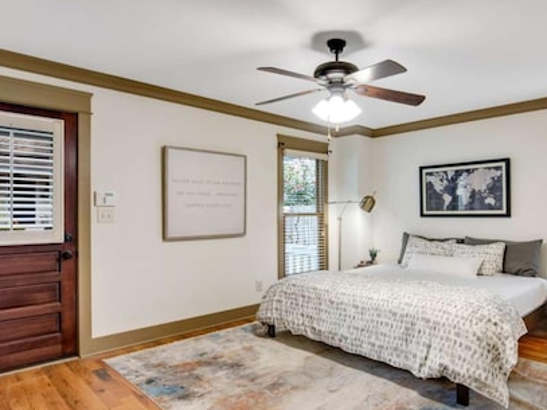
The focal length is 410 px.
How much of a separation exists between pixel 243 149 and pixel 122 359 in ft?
7.97

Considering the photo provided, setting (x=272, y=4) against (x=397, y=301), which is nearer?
(x=272, y=4)

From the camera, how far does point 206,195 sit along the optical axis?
4.52m

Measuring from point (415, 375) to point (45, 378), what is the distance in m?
2.73

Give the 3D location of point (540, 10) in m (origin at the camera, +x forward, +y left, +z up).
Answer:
(2.24, -1.57, 1.15)

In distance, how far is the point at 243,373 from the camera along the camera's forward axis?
10.5 ft

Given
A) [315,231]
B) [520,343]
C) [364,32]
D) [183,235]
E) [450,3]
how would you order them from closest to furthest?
[450,3] → [364,32] → [520,343] → [183,235] → [315,231]

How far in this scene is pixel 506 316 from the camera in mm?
2611

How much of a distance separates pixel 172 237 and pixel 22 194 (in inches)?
49.8

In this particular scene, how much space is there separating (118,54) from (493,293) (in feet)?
11.1

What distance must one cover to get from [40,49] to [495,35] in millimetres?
3249

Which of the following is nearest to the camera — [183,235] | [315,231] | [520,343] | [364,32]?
[364,32]

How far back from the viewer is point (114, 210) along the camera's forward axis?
397 cm

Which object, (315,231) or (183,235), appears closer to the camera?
(183,235)

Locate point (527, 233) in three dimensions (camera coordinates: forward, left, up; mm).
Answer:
(4098, -2739, -303)

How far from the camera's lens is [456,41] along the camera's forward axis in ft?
8.97

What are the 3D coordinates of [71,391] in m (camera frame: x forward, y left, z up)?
(3.08, 1.37, -1.30)

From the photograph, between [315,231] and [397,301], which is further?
[315,231]

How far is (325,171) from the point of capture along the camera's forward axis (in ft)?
18.5

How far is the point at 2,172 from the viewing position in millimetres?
3474

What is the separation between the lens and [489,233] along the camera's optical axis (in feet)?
14.5

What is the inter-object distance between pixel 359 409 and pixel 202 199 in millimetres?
2693

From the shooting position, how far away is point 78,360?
12.1 ft
